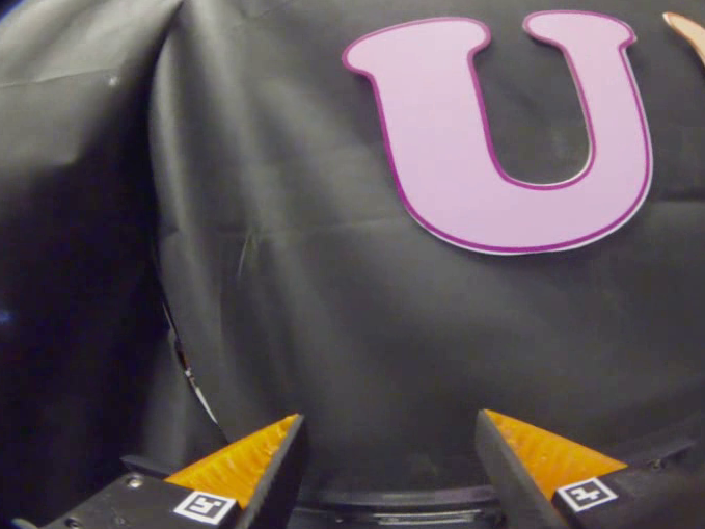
Operator: How far back from the lens is the spot at pixel (667, 401), in centimeters?
Robot: 24.9
Operator: distance camera the spot at pixel (241, 308)
Answer in centimeters.
Robot: 34.0
Operator: How far does the spot at pixel (629, 293) sit from the spot at pixel (368, 82), in centimeters?
Robot: 37.1
Operator: What's the camera depth reading for the spot at pixel (368, 82), in centimeters?
Robot: 30.6
Operator: Looking at this photo, is the spot at pixel (577, 129) or the spot at pixel (154, 237) farther from where the picture was taken?
Robot: spot at pixel (154, 237)
Operator: Depth of the spot at pixel (255, 242) from the viewer, in centimeters?
Robot: 34.6
Operator: Depth to the spot at pixel (629, 293), please. Answer in centimeters.
Robot: 26.6
Operator: The spot at pixel (577, 129) is how far from the spot at pixel (154, 237), in centimeters?
Robot: 43.2
